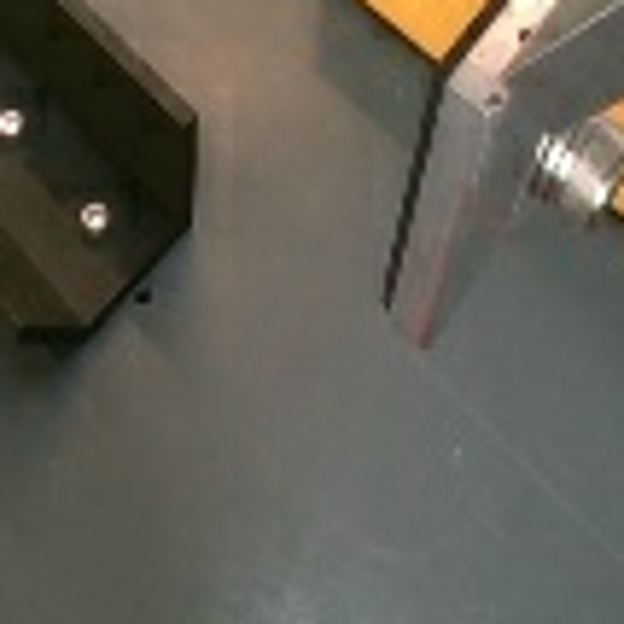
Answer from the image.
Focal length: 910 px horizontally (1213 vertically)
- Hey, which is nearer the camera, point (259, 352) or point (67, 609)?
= point (67, 609)
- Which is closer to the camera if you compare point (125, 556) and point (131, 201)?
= point (125, 556)
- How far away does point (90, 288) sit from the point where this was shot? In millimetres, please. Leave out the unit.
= 330
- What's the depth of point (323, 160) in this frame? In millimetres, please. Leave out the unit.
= 377
